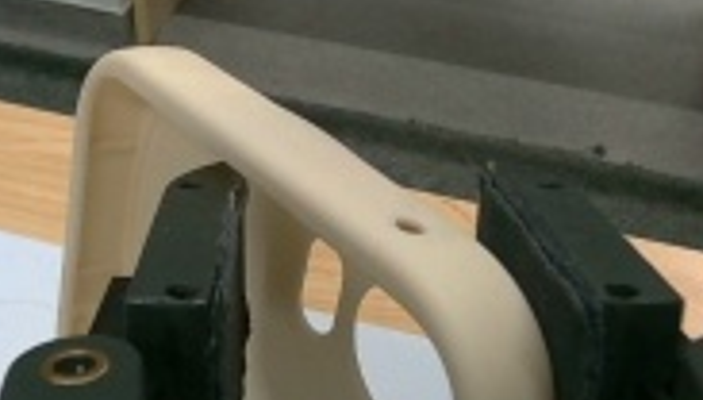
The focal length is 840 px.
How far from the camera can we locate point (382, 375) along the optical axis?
27.8 centimetres

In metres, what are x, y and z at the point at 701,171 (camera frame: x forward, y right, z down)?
(1.422, 0.575, -0.048)

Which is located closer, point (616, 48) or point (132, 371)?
point (132, 371)

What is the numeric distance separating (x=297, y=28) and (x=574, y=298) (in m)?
1.594

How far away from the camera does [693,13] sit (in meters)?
1.825

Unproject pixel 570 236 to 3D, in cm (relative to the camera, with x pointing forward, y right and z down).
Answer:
(8.9, 2.3, 0.4)

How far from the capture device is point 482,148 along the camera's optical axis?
4.635 feet

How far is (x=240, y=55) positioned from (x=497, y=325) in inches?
59.32

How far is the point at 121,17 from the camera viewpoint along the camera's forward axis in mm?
1489

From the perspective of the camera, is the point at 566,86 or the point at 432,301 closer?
the point at 432,301

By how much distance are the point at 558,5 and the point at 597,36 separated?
131 millimetres

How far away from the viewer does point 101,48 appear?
1.524 meters

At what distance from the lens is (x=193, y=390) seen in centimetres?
7.7

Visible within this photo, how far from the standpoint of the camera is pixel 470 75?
1569 millimetres

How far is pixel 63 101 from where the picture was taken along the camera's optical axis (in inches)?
55.21

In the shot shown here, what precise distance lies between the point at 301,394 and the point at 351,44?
4.901 ft

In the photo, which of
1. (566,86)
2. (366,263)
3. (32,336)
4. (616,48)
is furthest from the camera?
(616,48)

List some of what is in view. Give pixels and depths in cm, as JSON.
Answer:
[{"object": "case", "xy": [343, 198], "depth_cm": 9.4}]
